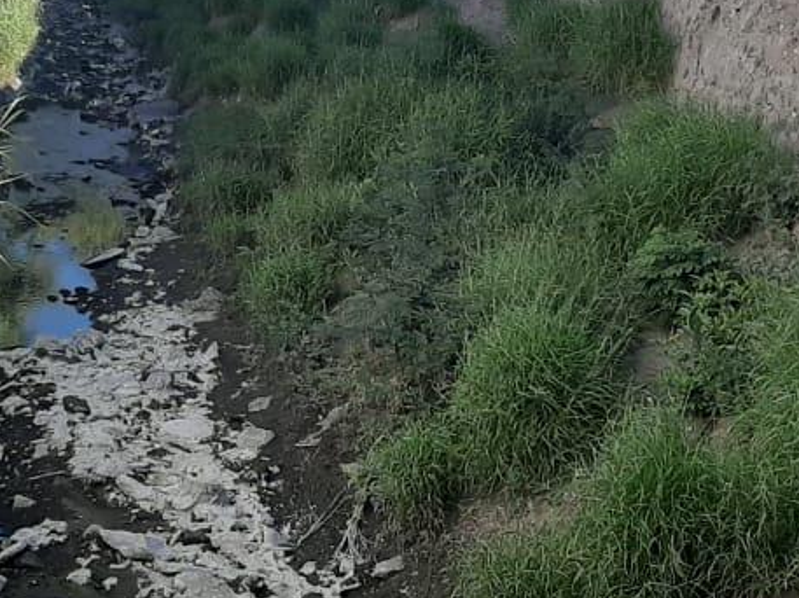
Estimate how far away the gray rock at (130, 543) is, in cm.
549.6
